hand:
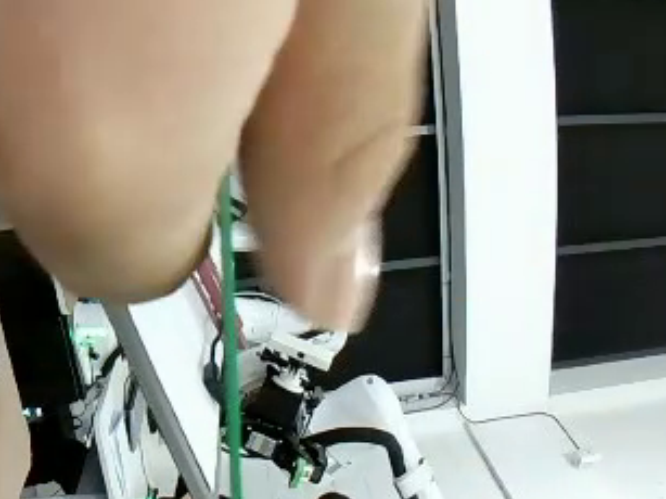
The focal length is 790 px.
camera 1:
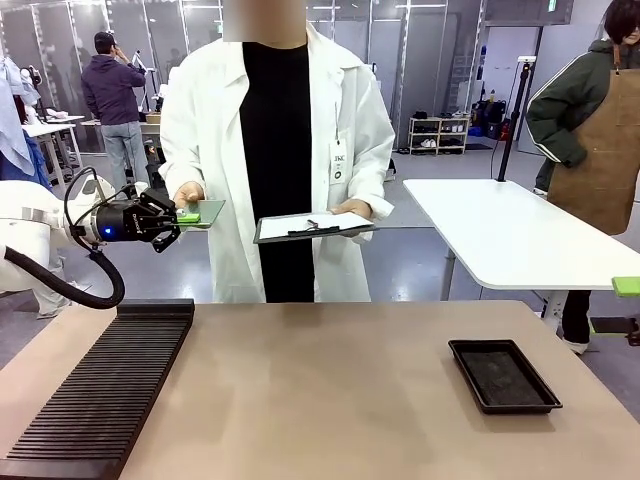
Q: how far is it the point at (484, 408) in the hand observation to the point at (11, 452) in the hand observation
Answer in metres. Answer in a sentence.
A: In the real scene, the point at (484, 408) in the hand observation and the point at (11, 452) in the hand observation are separated by 4.77 m, point to point.
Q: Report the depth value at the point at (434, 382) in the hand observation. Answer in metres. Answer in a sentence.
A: The depth of the point at (434, 382) in the hand observation is 5.52 m.
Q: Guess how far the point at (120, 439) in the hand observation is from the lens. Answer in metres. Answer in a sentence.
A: From the look of it, the point at (120, 439) in the hand observation is 2.11 m from the camera.
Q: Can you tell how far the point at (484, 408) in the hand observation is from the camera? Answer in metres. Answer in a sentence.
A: From the look of it, the point at (484, 408) in the hand observation is 5.33 m from the camera.
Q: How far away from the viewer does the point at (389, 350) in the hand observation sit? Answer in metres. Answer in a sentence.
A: The range from the camera to the point at (389, 350) in the hand observation is 5.47 m.
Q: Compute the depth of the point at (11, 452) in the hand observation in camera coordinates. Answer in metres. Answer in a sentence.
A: The distance between the lens and the point at (11, 452) in the hand observation is 0.87 m.
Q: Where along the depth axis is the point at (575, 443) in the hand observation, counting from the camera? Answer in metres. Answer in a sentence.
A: The point at (575, 443) in the hand observation sits 4.89 m from the camera.
